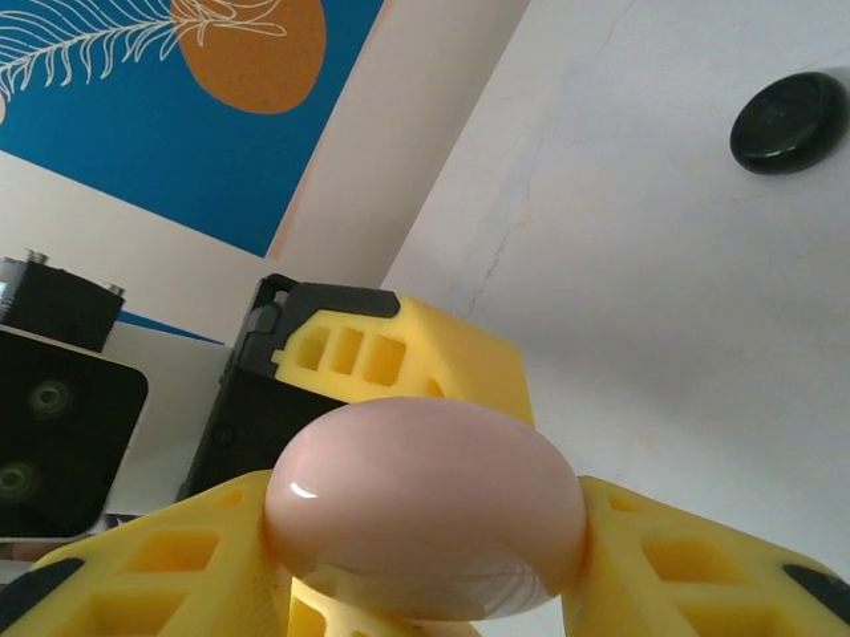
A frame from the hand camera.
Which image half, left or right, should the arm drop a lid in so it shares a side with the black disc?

right

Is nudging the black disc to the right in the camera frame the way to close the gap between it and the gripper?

no

